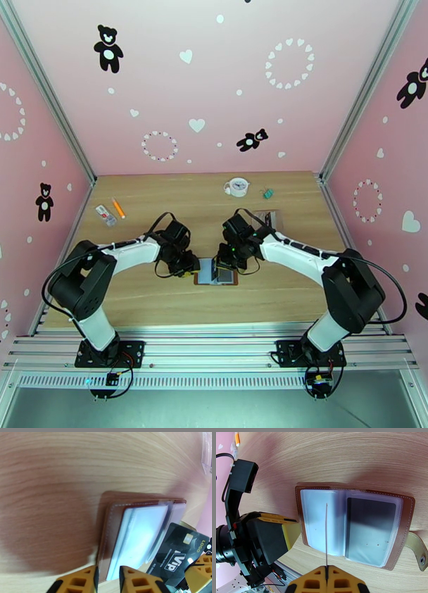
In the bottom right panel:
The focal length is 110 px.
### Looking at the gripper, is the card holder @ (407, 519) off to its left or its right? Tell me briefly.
Right.

